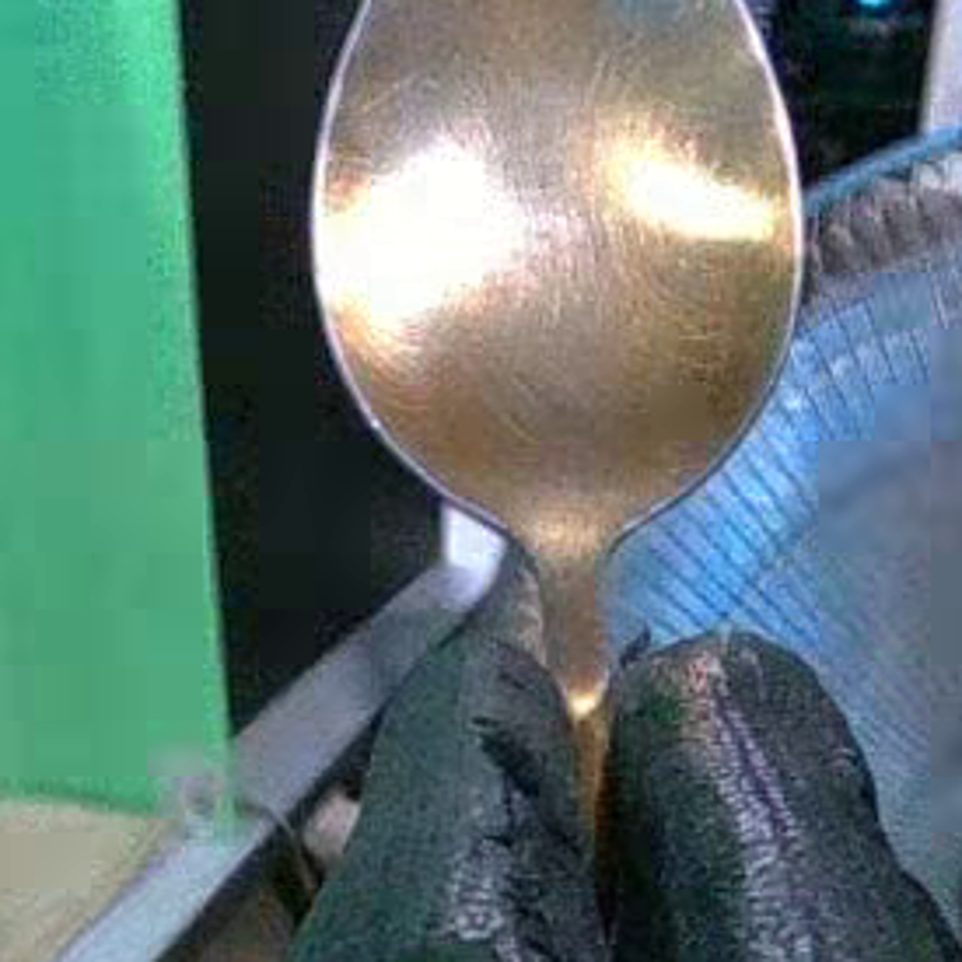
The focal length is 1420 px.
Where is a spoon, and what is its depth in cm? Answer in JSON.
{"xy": [564, 190], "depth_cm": 11.6}
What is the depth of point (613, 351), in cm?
11.6
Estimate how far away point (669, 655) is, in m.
0.093
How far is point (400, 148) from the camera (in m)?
0.118
